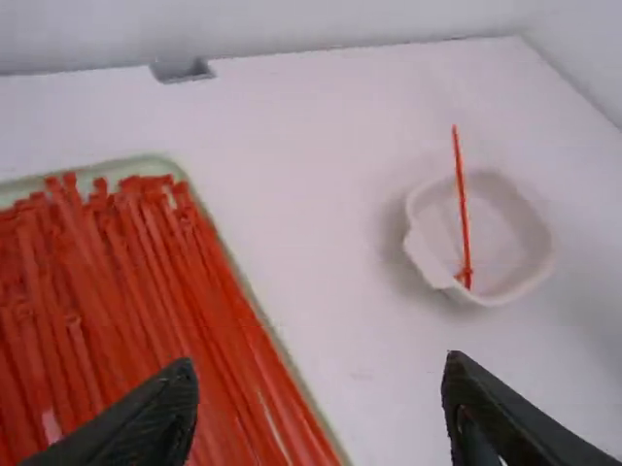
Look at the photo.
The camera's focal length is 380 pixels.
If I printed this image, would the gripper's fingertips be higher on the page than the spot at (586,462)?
Yes.
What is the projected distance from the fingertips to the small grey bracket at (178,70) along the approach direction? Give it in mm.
About 391 mm.
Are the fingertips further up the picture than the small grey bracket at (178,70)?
No.
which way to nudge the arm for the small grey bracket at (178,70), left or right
Left.
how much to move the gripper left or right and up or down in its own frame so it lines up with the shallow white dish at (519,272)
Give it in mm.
Right by 224 mm / down by 150 mm.
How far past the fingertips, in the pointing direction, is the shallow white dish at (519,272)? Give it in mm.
About 293 mm.
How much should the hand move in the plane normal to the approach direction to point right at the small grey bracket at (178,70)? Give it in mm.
Left by 158 mm / up by 54 mm.
